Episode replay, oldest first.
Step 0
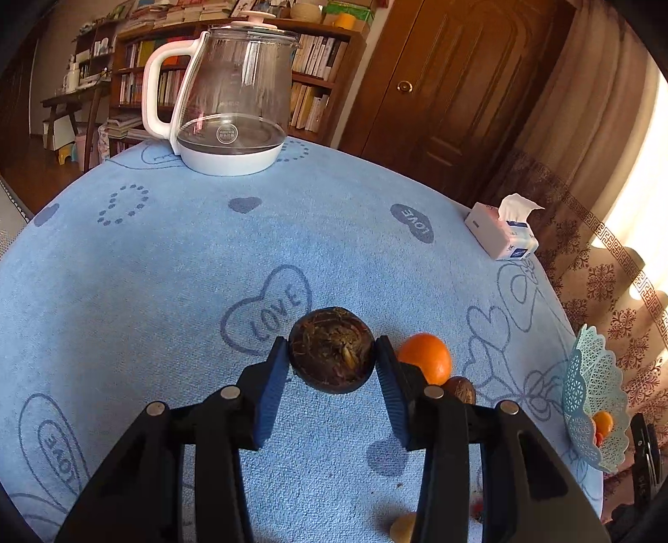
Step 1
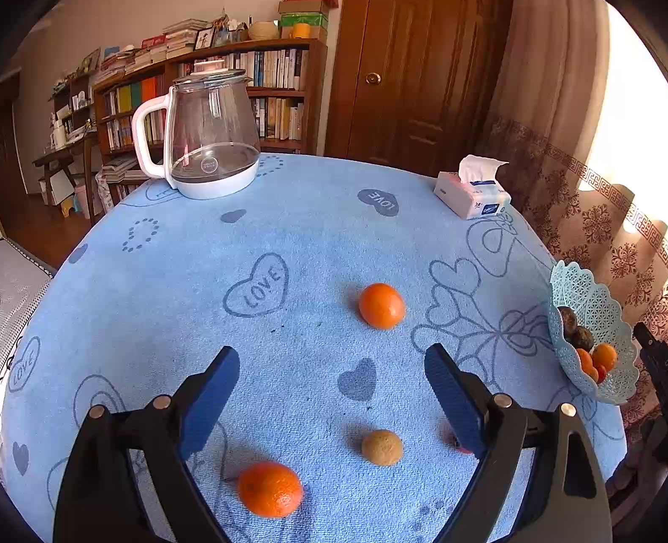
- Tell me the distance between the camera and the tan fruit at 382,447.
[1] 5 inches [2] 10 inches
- 1
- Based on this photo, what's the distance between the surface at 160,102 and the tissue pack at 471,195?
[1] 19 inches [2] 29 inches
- 1
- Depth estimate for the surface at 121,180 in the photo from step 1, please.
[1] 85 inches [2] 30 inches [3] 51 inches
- 3
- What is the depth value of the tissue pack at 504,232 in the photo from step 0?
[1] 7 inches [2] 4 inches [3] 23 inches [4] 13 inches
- 4
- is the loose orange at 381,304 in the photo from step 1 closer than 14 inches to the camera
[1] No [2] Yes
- 2
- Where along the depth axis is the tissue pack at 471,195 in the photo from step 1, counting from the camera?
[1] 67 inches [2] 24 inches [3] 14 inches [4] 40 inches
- 3
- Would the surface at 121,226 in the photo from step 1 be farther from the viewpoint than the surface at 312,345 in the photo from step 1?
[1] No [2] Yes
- 2
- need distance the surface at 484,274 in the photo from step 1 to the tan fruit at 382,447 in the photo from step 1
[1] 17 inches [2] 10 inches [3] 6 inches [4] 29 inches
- 2
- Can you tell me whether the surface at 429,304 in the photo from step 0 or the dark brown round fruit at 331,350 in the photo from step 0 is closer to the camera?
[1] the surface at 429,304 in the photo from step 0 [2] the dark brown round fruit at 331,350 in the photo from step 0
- 2
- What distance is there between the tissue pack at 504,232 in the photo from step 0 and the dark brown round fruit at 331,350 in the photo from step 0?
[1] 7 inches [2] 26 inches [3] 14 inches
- 3
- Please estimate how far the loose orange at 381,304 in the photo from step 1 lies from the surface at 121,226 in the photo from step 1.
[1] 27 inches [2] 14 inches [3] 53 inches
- 2
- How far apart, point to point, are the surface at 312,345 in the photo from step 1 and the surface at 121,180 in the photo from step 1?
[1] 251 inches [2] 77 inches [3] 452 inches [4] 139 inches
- 2
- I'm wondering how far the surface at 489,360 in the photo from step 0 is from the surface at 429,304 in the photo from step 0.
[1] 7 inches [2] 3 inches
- 2
